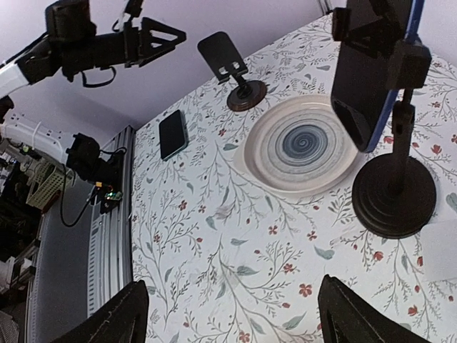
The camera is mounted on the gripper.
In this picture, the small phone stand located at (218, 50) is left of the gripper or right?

Left

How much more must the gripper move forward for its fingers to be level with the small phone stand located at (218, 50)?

425 millimeters

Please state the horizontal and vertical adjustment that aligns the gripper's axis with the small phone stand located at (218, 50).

Left 21 millimeters and up 113 millimeters

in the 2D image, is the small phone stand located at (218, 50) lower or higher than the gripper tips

Higher

